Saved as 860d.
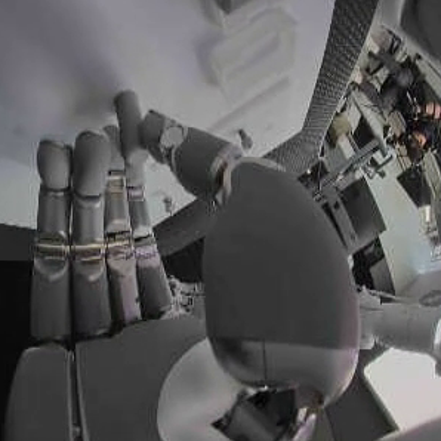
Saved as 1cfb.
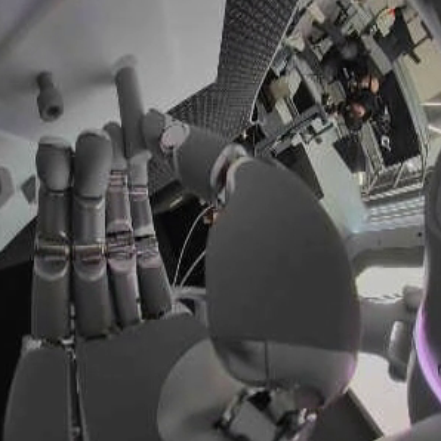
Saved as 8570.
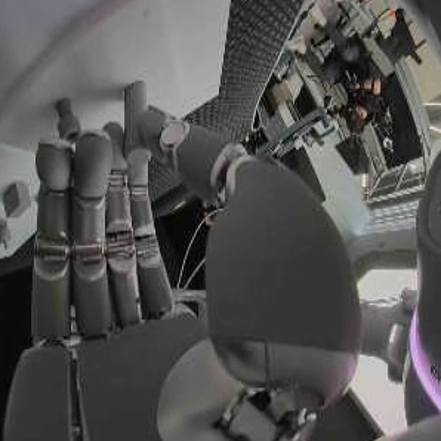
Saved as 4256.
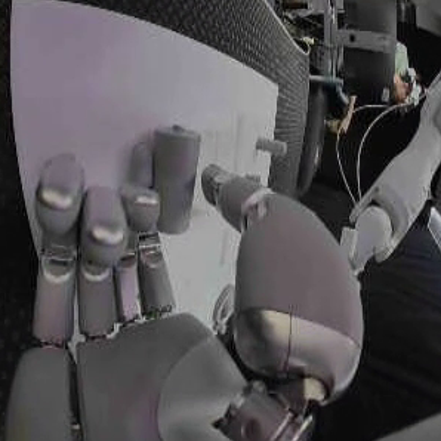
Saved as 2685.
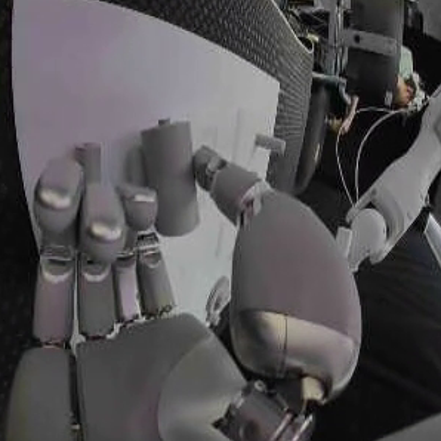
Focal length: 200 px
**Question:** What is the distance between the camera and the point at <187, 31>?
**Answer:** approximately 13.3 centimetres

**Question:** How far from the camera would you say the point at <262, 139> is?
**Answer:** approximately 27.8 centimetres

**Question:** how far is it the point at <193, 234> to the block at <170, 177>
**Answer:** approximately 10.8 centimetres

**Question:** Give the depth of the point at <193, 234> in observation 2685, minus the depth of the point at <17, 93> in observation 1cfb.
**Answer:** 17.3 centimetres

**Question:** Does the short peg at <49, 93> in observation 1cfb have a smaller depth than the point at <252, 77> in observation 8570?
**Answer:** yes

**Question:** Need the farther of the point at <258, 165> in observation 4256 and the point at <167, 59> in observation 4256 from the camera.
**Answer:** the point at <258, 165> in observation 4256

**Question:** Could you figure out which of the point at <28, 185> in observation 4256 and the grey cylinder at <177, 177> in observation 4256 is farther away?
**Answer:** the grey cylinder at <177, 177> in observation 4256

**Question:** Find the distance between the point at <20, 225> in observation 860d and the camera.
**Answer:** approximately 15.1 centimetres

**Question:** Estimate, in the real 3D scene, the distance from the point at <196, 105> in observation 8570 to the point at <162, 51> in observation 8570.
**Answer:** approximately 11.1 centimetres

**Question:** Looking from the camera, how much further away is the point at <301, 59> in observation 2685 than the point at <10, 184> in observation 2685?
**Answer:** approximately 36.7 centimetres

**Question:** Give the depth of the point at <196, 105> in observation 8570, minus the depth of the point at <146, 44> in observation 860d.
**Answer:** 11.9 centimetres

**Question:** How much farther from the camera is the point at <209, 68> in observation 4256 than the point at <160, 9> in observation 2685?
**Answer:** 6.3 centimetres

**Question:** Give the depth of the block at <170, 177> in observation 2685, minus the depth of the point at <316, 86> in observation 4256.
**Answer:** -98.6 centimetres

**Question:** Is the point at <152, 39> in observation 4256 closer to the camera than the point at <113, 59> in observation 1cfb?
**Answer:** no

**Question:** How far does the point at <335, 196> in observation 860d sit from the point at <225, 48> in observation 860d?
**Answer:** approximately 119.5 centimetres

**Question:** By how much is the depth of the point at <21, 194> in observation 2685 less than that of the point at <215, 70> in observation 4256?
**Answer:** 10.5 centimetres

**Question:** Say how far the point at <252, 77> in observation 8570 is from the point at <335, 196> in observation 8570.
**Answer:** approximately 332.4 centimetres

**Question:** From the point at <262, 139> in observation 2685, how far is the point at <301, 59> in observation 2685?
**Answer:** approximately 31.9 centimetres

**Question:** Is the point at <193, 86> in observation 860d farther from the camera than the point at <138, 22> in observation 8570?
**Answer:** yes

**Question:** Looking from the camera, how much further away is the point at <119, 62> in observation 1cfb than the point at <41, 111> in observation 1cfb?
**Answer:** approximately 3.4 centimetres

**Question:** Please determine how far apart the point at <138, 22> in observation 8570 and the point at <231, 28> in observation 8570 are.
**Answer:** approximately 9.0 centimetres

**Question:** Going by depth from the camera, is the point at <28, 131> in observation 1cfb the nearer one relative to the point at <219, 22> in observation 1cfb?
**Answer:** yes

